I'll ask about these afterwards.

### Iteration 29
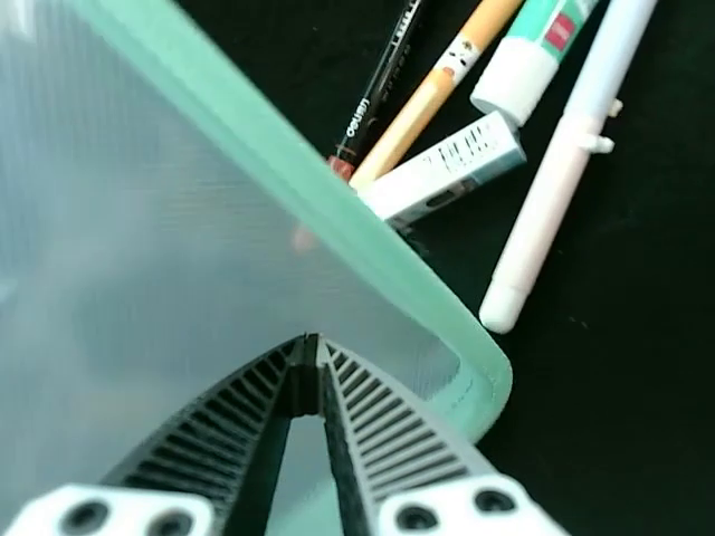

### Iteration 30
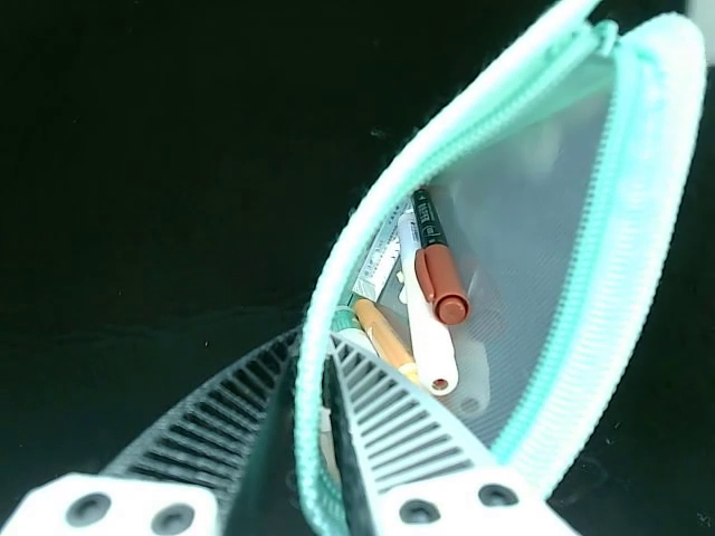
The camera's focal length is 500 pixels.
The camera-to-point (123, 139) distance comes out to 31.6 cm.
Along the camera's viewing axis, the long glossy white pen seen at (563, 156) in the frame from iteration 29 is 15.3 cm out.
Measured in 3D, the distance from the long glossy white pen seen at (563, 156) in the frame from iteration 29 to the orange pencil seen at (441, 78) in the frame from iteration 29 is 5.3 cm.
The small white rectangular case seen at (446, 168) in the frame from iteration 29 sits 16.8 cm from the camera.
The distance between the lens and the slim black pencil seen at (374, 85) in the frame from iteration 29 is 19.2 cm.
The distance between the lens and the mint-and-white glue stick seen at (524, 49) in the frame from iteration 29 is 15.8 cm.
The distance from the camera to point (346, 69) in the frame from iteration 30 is 29.6 cm.
